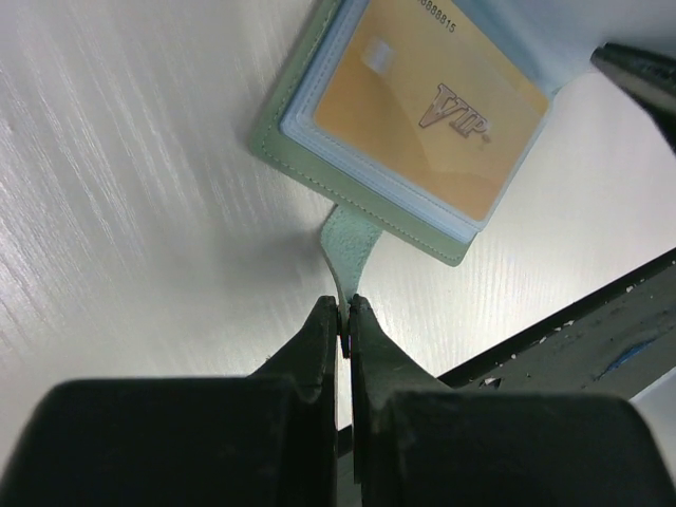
Of the point at 14,333 and the point at 500,19, the one with the larger depth is the point at 500,19.
Comparing the point at 544,229 and the point at 325,160, the smaller distance from the camera belongs to the point at 325,160.
From the viewpoint of this photo, the point at 156,299 is 0.132 meters away.
